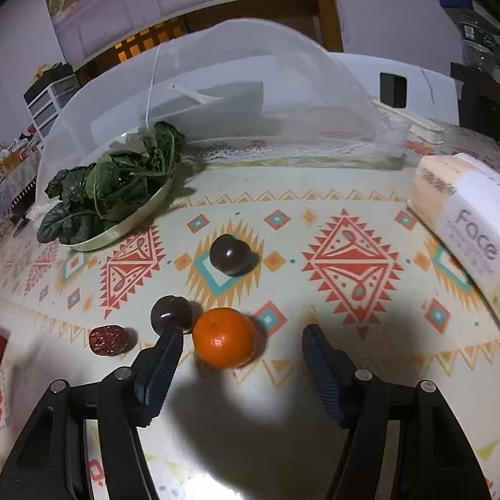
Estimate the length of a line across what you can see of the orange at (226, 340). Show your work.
Physical size: about 3.1 cm
Opposite edges: (226, 307), (226, 368)
Size in pixels = 368 - 307 = 61 px
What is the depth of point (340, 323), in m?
0.126
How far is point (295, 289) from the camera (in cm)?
14.7
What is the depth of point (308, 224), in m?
0.180
